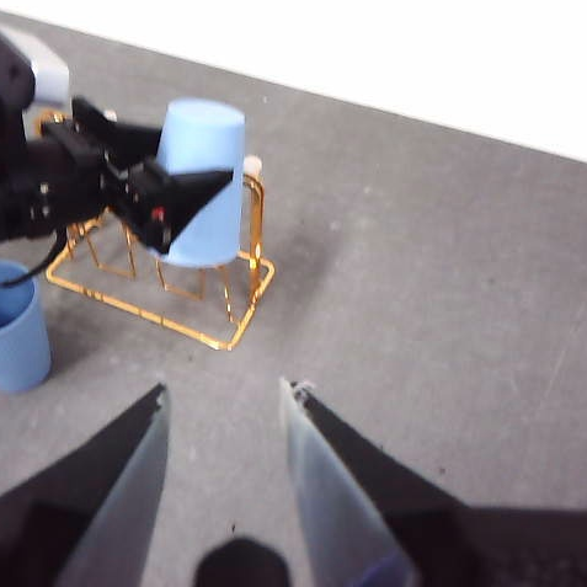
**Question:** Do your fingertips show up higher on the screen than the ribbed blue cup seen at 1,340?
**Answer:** No.

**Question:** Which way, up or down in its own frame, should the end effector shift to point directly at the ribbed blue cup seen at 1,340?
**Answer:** Shift down.

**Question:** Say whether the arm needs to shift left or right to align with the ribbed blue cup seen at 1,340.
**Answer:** Pretty sure it's left.

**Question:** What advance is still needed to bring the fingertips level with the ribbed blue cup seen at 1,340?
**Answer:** It's 11.4 in.

